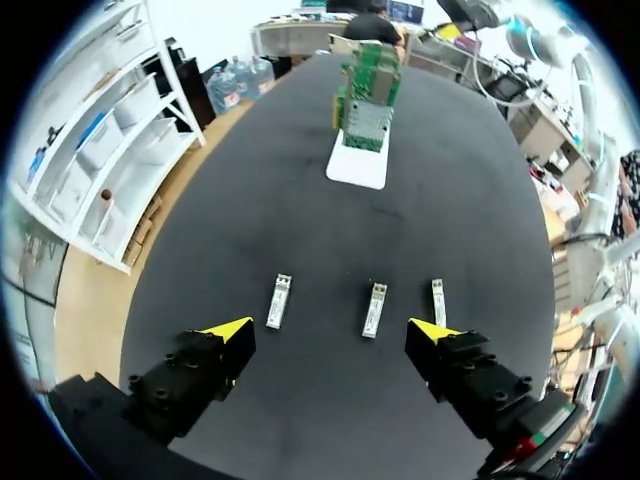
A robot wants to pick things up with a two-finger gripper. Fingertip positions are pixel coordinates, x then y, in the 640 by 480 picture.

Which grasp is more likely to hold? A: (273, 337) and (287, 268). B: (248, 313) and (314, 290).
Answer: A

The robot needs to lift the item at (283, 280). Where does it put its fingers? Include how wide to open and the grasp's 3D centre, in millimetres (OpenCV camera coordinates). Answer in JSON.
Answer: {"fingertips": [[255, 291], [307, 310]], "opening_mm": 60, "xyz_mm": [-52, 60, 212]}

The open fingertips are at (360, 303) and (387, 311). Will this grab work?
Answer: Yes

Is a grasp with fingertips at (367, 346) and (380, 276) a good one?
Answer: Yes

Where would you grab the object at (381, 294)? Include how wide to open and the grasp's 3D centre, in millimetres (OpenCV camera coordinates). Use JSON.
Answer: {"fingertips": [[356, 307], [389, 314]], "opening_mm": 36, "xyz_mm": [46, 70, 210]}

